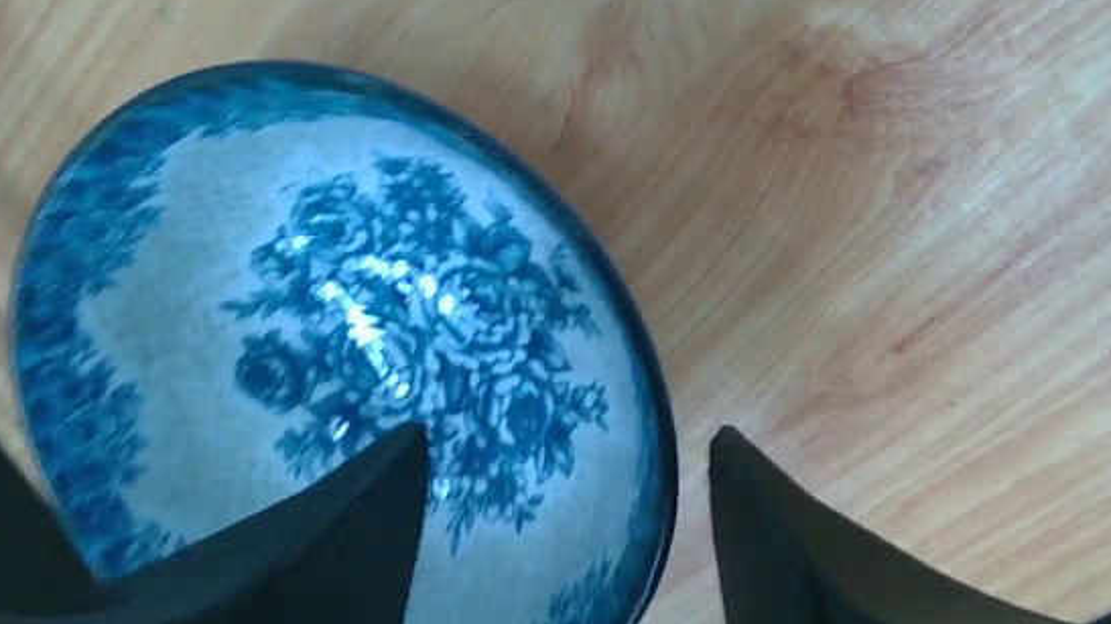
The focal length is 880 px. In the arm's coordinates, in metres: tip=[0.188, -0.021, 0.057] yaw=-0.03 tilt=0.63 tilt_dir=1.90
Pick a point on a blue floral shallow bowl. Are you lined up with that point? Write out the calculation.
Blue floral shallow bowl: pixel (313, 277)
Going straight down, the gripper lands at: (580, 424)
Offset right in the picture ≈ -0.056 m
Offset up in the picture ≈ 0.022 m
Picture right, in the arm's axes = (cos(yaw), sin(yaw)) = (cos(-0.03), sin(-0.03)) = (1.000, -0.030)
Picture up, in the arm's axes = (-sin(yaw), cos(yaw)) = (0.030, 1.000)
Move = offset right * picture right + offset up * picture up = -0.056 * (1.000, -0.030) + 0.022 * (0.030, 1.000) = (-0.055, 0.024) m
Target = tip + move = (0.188, -0.021) + (-0.055, 0.024) = (0.133, 0.003) m
Distance to move = sqrt((-0.055)^2 + 0.024^2) = 0.060 m
Lined up (within 0.02 m)? 0.060 >= 0.02, so no
